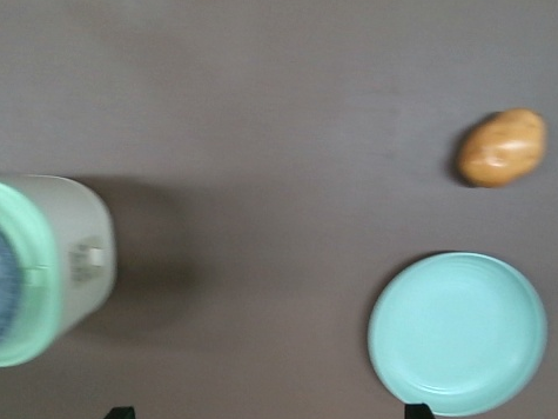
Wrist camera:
estimated width of the potato at (x=505, y=148):
94 millimetres
camera depth of the potato at (x=505, y=148):
456 millimetres
